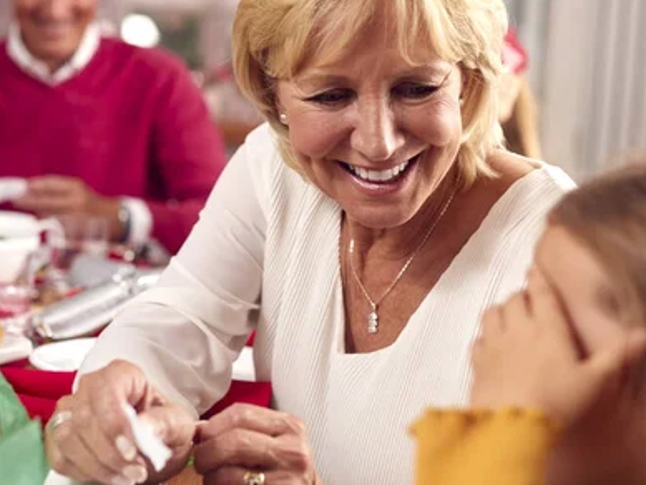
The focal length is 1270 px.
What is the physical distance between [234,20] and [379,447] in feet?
1.65

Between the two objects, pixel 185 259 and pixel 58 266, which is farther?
pixel 58 266

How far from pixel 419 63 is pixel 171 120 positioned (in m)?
2.05

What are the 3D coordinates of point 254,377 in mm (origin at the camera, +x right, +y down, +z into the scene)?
(-85, 170, 1595)

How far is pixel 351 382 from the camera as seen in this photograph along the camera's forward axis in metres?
1.40

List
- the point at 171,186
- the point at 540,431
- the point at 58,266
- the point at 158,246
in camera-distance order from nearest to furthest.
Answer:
1. the point at 540,431
2. the point at 58,266
3. the point at 158,246
4. the point at 171,186

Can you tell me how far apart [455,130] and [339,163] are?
5.4 inches

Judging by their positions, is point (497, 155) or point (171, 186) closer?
point (497, 155)

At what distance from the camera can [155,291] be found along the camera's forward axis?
1512 millimetres

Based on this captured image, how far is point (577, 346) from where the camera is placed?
0.82 meters

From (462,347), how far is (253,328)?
12.9 inches

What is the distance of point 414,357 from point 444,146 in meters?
0.23

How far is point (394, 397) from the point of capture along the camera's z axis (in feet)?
4.47

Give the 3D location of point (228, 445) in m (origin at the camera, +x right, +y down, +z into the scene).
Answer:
(-0.08, 0.17, 1.09)

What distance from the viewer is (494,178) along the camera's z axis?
1452mm

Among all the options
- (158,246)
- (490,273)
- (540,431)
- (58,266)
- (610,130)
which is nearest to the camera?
(540,431)

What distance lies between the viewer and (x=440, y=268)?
1420 mm

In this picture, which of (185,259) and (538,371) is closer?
(538,371)

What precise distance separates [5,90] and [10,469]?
2.58 m

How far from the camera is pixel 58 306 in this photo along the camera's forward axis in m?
1.73

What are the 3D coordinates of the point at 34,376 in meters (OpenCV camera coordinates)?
(-0.31, 0.14, 1.35)

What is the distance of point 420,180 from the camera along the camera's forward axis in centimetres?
138

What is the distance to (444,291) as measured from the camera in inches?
54.4
